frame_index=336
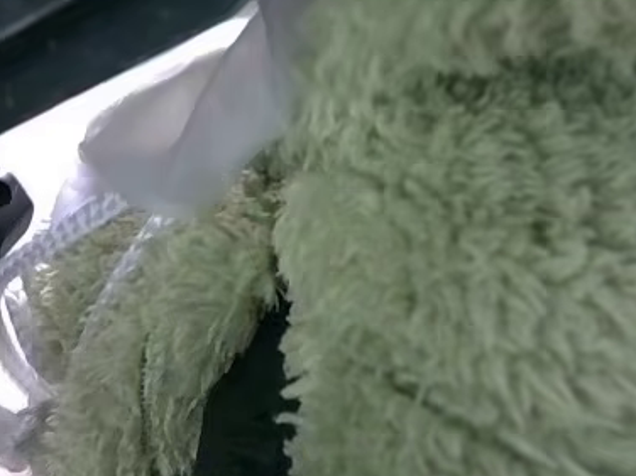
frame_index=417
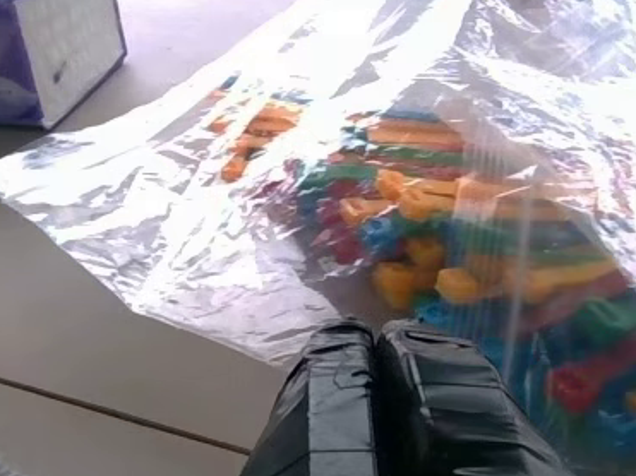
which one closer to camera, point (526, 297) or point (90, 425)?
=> point (526, 297)
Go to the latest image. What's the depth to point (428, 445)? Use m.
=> 0.064 metres
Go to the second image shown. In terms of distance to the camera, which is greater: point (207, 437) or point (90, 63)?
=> point (90, 63)
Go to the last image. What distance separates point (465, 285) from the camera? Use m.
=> 0.155 metres
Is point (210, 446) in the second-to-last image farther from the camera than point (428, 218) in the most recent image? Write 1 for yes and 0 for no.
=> 0
